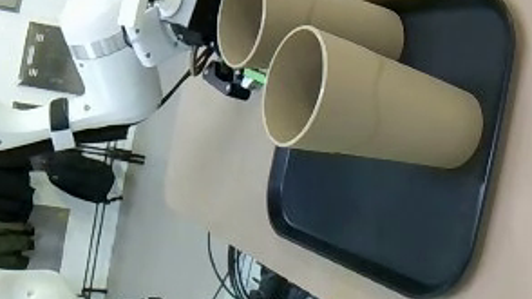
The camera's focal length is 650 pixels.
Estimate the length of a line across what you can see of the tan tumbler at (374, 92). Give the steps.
Physical size ≈ 7.3 cm
Endpoints: (365, 157), (380, 56)
Apparent size = sqrt((380 - 365)^2 + (157 - 56)^2) = 102 px
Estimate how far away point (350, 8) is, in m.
0.560
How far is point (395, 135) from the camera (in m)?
0.452
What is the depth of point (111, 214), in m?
4.354
